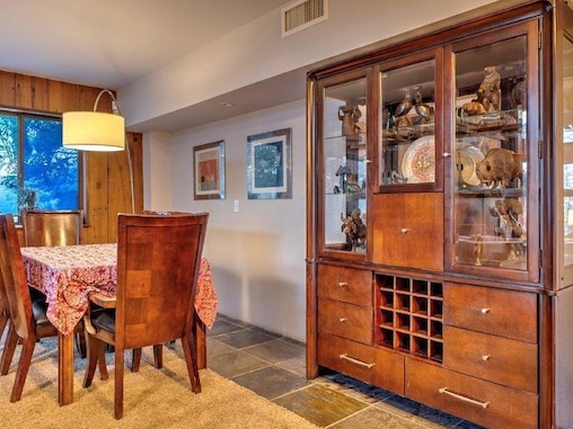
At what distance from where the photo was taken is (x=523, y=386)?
1.90m

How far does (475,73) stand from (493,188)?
56cm

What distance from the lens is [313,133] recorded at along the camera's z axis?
273 centimetres

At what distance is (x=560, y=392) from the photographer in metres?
1.86

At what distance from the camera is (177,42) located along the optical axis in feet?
11.5

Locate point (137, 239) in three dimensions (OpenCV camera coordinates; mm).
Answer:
(-728, 120, 2109)

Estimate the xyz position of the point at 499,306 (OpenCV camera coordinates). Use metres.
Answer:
(0.93, 0.40, 1.96)

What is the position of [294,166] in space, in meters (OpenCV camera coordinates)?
(0.07, -0.39, 3.54)

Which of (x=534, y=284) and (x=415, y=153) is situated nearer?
(x=534, y=284)

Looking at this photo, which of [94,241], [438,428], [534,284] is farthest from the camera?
[94,241]

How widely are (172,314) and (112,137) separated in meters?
1.44

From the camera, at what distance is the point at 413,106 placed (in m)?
2.37

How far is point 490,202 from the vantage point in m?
2.12

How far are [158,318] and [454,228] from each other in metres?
1.55

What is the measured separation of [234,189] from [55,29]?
1970 millimetres

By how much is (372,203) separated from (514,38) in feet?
3.30

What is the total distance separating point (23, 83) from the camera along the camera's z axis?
13.8 ft

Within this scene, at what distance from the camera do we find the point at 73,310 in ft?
7.58

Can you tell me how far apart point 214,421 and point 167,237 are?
953 millimetres

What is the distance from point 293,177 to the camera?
3.56 m

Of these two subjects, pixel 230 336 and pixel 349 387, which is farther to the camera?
pixel 230 336

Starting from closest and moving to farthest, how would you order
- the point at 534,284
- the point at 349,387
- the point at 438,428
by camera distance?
the point at 534,284, the point at 438,428, the point at 349,387

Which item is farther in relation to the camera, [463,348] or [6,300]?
[6,300]
